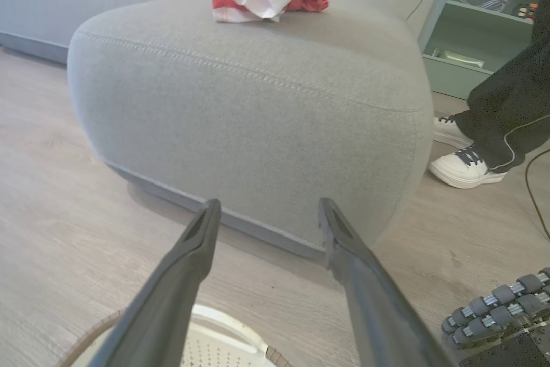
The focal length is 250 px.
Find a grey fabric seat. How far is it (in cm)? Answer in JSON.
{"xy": [265, 116], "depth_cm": 28.8}
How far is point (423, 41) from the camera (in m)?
1.33
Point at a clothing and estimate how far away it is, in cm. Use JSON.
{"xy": [528, 89], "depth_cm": 59.1}
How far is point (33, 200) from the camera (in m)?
0.52
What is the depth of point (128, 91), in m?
0.34
